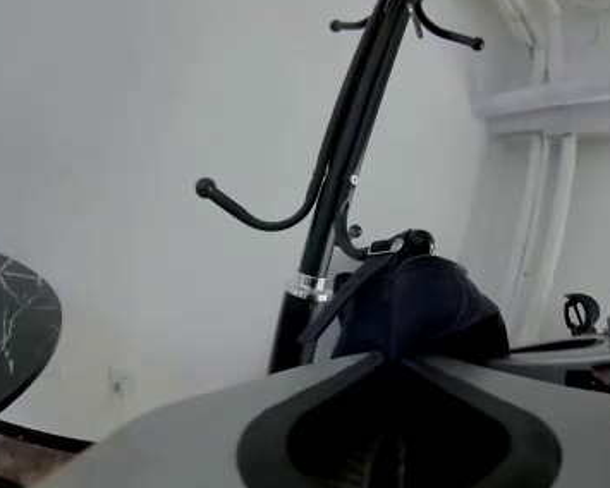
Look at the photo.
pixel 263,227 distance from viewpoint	28 centimeters
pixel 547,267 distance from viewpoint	96 centimeters
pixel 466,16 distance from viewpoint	107 centimeters
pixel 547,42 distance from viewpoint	88 centimeters
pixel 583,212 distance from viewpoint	87 centimeters
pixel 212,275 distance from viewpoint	88 centimeters
